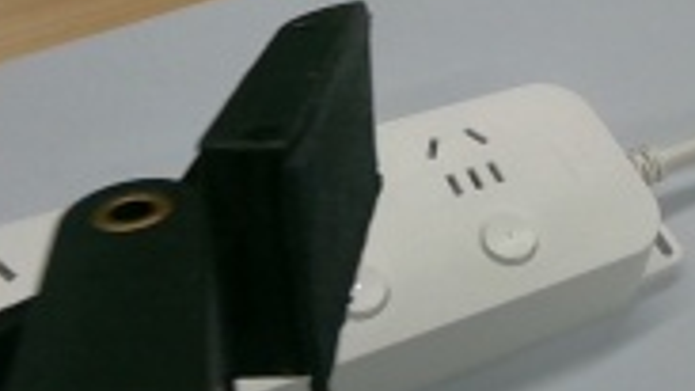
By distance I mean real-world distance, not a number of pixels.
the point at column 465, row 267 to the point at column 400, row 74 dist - 11cm
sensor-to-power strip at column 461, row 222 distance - 22cm
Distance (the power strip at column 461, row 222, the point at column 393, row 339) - 4cm
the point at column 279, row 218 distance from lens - 8cm
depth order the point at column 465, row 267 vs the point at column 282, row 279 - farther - the point at column 465, row 267
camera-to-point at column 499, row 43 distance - 32cm
